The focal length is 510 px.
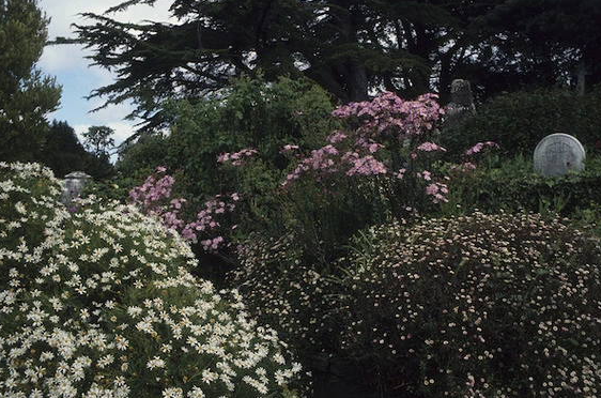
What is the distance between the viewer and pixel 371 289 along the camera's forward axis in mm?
3739

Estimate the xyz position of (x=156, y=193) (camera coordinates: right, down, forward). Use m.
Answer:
(-1.89, -0.08, 6.83)

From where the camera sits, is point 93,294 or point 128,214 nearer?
point 93,294

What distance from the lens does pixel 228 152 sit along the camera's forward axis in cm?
717

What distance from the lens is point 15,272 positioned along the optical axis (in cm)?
296

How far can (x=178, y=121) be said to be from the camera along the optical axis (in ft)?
26.2

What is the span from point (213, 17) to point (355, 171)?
13.5 m

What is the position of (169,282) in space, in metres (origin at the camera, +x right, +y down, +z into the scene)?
(-0.76, 0.49, 3.01)

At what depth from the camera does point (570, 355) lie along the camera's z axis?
10.7ft

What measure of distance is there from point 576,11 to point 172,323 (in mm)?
20030

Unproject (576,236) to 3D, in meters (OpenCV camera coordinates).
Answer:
(2.14, 0.29, 3.90)

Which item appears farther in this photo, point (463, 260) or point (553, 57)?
point (553, 57)

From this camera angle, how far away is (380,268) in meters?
3.85

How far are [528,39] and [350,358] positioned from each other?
742 inches

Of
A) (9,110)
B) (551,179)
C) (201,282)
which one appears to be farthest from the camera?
(551,179)

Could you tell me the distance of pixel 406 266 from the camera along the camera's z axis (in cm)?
370

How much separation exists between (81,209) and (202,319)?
1.54 metres

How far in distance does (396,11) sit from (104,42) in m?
9.75

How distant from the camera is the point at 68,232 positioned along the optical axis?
3248 mm

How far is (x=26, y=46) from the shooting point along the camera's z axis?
5.13 meters

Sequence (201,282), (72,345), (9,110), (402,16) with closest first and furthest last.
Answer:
1. (72,345)
2. (201,282)
3. (9,110)
4. (402,16)

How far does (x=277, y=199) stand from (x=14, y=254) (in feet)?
11.2
